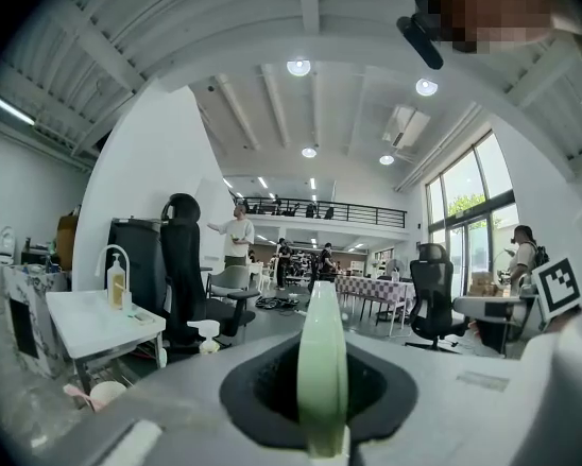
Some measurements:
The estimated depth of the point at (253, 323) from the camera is 192 cm.
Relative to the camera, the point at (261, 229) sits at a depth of 707 cm.
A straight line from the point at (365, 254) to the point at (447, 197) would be 489 cm long.
